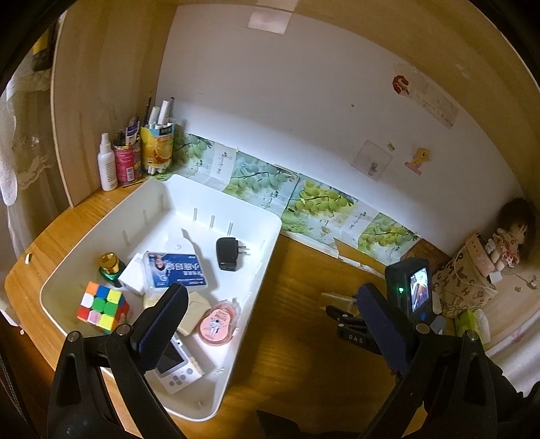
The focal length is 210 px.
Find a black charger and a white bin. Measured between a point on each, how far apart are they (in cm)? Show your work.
Black charger: pixel (228, 253), depth: about 33.5 cm
White bin: pixel (257, 290), depth: about 23.7 cm
Gap across the image: about 6.2 cm
Depth gap = 33.5 - 23.7 = 9.8 cm
Straight-line distance = sqrt(gap across the image^2 + depth gap^2) = sqrt(6.2^2 + 9.8^2) = 11.6 cm
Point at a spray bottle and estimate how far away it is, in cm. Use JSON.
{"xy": [107, 162], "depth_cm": 32.3}
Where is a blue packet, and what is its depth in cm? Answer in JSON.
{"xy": [176, 272], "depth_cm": 25.1}
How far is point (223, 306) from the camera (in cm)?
27.4
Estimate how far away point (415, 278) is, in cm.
18.4
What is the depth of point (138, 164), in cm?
40.0
